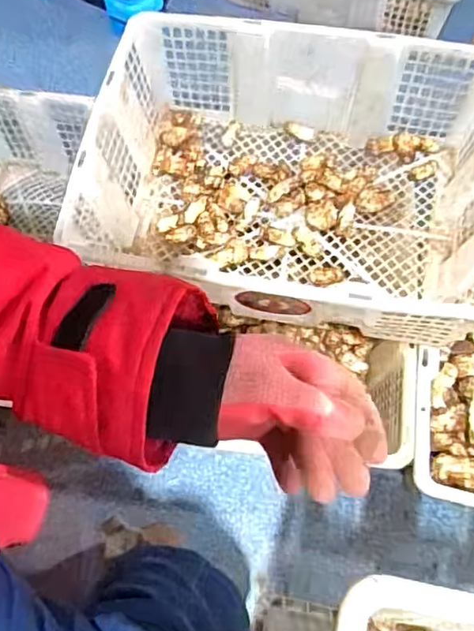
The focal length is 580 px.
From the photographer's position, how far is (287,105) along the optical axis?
31.14 inches

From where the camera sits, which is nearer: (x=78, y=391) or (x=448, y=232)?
(x=78, y=391)

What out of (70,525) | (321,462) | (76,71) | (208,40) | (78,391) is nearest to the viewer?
(78,391)

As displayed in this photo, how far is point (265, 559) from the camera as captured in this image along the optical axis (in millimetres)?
776

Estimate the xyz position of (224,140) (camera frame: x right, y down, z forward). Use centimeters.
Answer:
(-1.7, -25.1, 81.1)

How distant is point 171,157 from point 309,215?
20.9 cm

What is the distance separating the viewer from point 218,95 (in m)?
0.80

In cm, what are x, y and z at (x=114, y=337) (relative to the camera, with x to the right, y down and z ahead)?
(-6.1, 1.0, 29.1)

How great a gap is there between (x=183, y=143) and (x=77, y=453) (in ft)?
1.52

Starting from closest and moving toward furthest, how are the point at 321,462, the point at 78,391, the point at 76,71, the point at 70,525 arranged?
the point at 78,391 → the point at 321,462 → the point at 70,525 → the point at 76,71

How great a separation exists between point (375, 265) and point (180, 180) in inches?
11.41

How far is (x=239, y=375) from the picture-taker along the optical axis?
303 mm

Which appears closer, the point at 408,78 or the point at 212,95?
the point at 408,78

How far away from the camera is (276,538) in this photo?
0.78m

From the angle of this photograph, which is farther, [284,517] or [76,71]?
[76,71]

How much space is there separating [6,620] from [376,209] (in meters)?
0.62

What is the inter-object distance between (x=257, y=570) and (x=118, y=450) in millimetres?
523

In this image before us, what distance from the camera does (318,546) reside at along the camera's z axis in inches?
30.58

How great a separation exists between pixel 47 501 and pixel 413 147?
69.0 centimetres

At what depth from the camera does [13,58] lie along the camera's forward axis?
1.29m

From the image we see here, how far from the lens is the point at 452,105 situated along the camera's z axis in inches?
29.12

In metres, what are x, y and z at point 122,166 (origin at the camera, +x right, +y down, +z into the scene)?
(-0.147, -0.193, 0.735)

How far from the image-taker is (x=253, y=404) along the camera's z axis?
11.83 inches
